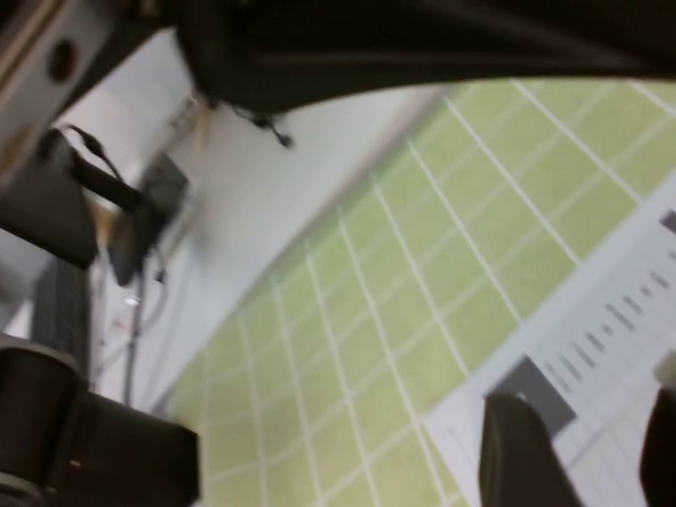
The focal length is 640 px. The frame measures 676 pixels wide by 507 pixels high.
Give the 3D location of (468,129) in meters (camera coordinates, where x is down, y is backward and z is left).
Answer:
(-0.088, -0.406, -0.084)

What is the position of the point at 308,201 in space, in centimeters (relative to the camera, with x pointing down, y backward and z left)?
(-5.3, -50.2, 2.1)

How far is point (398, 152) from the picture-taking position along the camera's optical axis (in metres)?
0.454

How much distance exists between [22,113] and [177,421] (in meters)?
0.448

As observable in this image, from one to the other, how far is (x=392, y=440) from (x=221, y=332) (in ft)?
0.753

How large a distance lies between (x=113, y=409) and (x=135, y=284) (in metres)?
0.250

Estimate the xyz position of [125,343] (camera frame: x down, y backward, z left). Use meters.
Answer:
(0.072, -0.615, 0.201)

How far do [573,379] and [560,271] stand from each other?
56mm

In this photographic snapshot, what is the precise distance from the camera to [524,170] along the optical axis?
13.85 inches

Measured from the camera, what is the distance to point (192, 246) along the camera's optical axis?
0.628 metres

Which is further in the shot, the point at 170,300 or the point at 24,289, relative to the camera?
the point at 24,289

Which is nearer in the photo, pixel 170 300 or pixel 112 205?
pixel 170 300

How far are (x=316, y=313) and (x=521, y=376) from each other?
0.178m

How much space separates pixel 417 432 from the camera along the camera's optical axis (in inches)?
12.73

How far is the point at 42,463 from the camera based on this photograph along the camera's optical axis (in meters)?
0.380

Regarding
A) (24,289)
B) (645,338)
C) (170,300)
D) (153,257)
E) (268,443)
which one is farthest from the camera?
(24,289)

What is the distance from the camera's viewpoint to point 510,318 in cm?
31.2

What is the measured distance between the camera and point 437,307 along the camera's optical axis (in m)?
0.353

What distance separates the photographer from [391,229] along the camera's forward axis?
41.9 centimetres

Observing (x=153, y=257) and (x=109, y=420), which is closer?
(x=109, y=420)

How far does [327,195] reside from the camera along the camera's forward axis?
486 mm

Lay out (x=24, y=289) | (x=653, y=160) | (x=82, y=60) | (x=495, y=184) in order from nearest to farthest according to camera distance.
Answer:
1. (x=82, y=60)
2. (x=653, y=160)
3. (x=495, y=184)
4. (x=24, y=289)

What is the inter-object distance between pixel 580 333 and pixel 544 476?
206 mm
